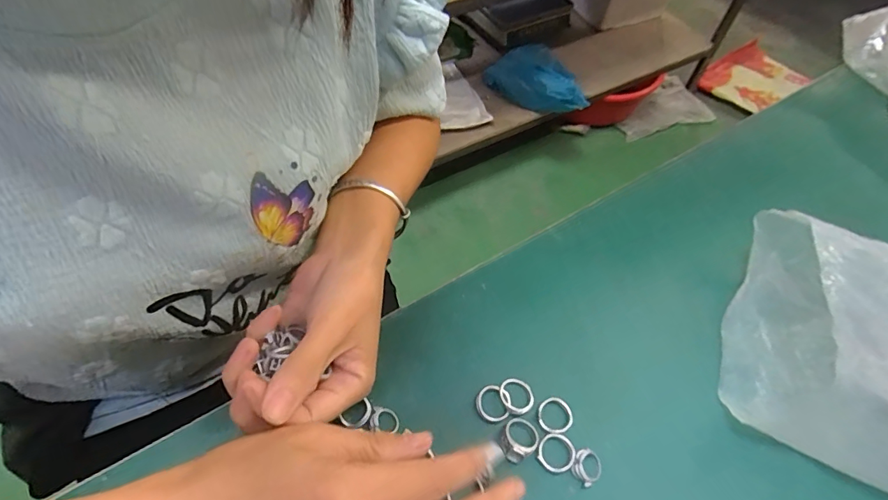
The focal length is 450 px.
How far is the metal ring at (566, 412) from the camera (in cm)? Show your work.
Edge pixels: (555, 396), (555, 433)
Actual size ≈ 2.3 cm
Size in the image = 433 - 396 = 37 px
Distance = focal length × actual size / size in the image = 450 × 2.3 / 37 = 28.0 cm
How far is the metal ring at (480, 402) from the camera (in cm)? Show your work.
Edge pixels: (483, 386), (497, 423)
Actual size ≈ 2.5 cm
Size in the image = √((497 - 483)² + (423 - 386)²) = 40 px
Distance = focal length × actual size / size in the image = 450 × 2.5 / 40 = 28.1 cm
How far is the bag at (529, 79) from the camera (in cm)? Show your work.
Edge pixels: (482, 80), (576, 80)
Actual size ≈ 26.1 cm
Size in the image = 576 - 482 = 94 px
Distance = focal length × actual size / size in the image = 450 × 26.1 / 94 = 124.9 cm
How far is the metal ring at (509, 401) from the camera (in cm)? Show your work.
Edge pixels: (517, 378), (517, 415)
Actual size ≈ 2.4 cm
Size in the image = 415 - 378 = 37 px
Distance = focal length × actual size / size in the image = 450 × 2.4 / 37 = 29.2 cm
